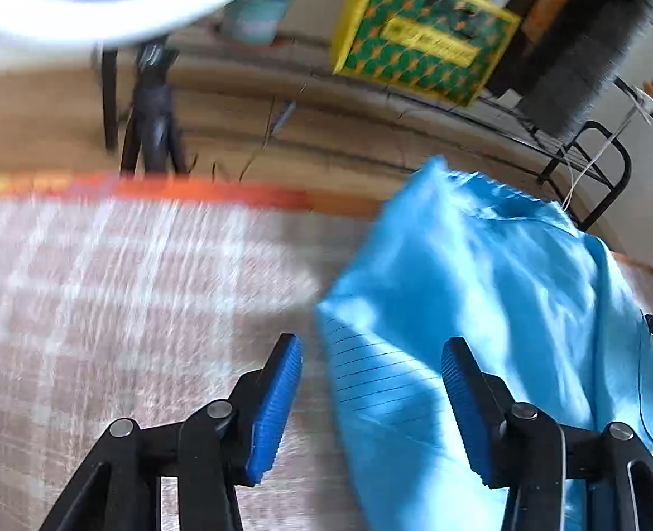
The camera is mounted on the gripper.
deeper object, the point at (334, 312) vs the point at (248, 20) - the point at (248, 20)
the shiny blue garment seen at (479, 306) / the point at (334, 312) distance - 82 mm
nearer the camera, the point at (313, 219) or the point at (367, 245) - the point at (367, 245)
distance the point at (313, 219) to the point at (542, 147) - 898 mm
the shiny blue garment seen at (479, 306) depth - 179 mm
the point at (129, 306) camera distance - 164 mm
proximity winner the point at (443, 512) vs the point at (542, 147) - the point at (443, 512)
